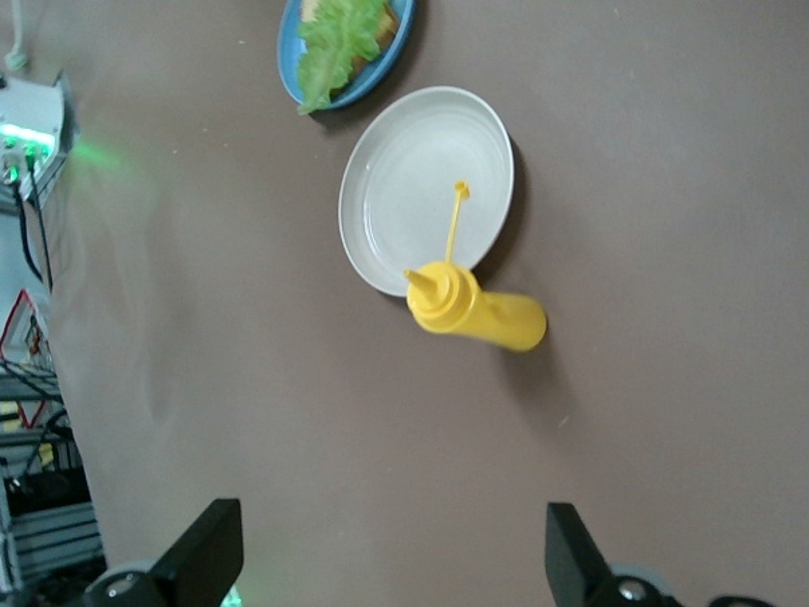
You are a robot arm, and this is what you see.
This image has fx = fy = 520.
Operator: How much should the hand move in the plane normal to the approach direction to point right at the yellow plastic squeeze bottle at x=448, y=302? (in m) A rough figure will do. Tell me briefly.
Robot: Move the gripper 0.02 m right and 0.05 m up.
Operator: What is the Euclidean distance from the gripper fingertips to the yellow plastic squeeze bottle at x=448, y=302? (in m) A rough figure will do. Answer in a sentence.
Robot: Distance from the claw tips to the yellow plastic squeeze bottle at x=448, y=302 is estimated at 0.19 m.
